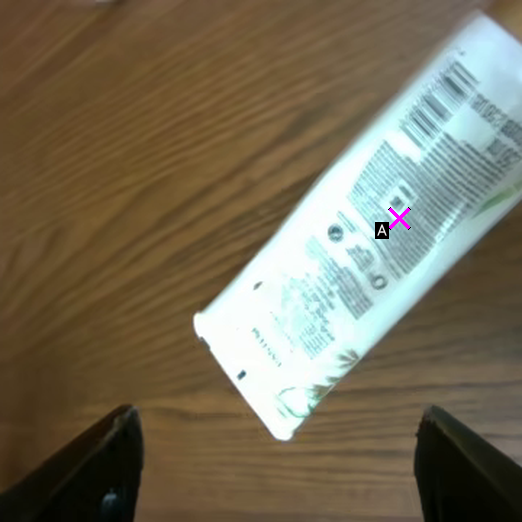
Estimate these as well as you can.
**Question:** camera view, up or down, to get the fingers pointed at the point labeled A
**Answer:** Up.

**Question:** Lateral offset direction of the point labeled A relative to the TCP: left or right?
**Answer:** Right.

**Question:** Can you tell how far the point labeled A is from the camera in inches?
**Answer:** Around 6.2 in.

